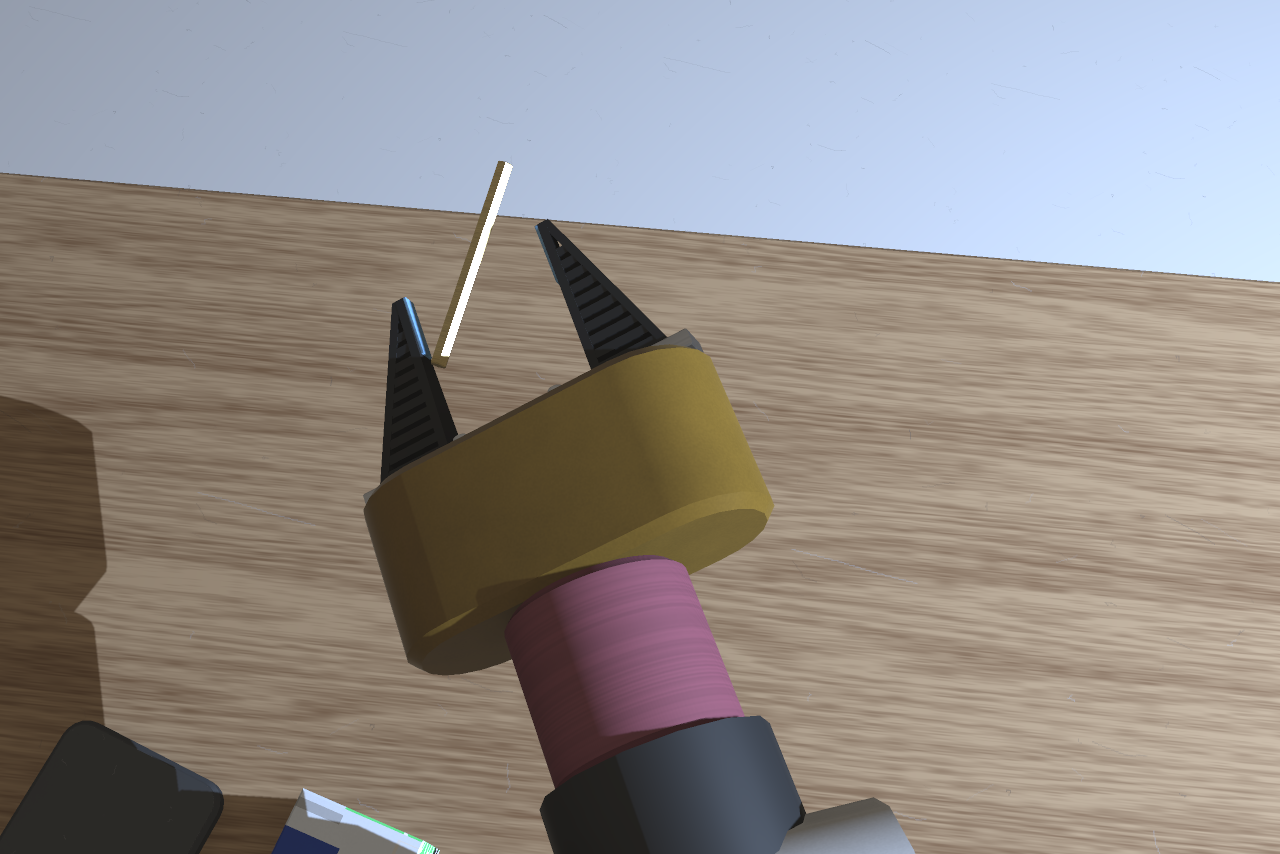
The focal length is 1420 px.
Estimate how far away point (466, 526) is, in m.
0.426
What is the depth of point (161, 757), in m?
0.557
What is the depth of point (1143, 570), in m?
0.588
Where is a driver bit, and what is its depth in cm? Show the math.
Pixel: (471, 265)
Edge pixels: (437, 366), (505, 162)
Span in pixels = √((505 - 437)² + (366 - 162)²) = 215 px
Physical span ≈ 7.5 cm
Depth = focal length · physical span / span in pixels = 1420 · 7.5 / 215 = 49.5 cm
